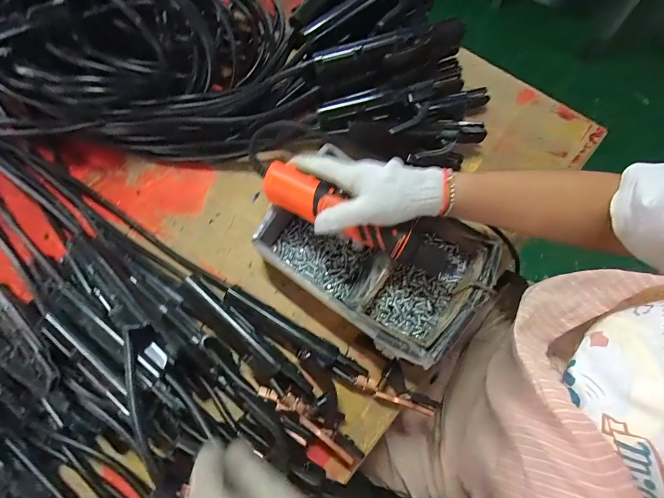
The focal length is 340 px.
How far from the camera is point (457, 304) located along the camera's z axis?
0.388 meters

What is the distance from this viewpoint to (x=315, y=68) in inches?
17.60

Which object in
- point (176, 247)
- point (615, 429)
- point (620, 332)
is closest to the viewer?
point (615, 429)

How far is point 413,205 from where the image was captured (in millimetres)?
348

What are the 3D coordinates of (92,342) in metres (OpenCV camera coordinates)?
(-0.248, 0.097, 0.352)

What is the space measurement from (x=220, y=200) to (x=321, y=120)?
18.2cm

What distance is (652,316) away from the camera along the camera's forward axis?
227mm

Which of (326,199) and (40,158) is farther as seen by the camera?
(40,158)

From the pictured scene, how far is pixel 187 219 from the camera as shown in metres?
0.480

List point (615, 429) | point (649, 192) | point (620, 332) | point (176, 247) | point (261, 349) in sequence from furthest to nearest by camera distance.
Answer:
point (176, 247) > point (261, 349) > point (649, 192) > point (620, 332) > point (615, 429)

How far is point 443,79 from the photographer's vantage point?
444 mm

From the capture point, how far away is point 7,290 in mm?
424

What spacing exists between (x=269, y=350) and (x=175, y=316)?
11.9cm

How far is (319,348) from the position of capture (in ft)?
1.296

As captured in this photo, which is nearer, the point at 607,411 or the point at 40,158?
the point at 607,411

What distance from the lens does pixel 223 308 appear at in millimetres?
398

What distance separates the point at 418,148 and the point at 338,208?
18.1 centimetres

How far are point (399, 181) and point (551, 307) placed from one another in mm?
173

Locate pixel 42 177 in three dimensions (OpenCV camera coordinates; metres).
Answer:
(-0.426, -0.105, 0.499)

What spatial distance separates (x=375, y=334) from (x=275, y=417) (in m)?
0.145

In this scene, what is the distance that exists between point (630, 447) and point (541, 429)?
0.045 meters

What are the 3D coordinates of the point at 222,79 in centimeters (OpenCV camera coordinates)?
(-17.7, -27.5, 55.1)

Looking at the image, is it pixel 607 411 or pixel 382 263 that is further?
pixel 382 263
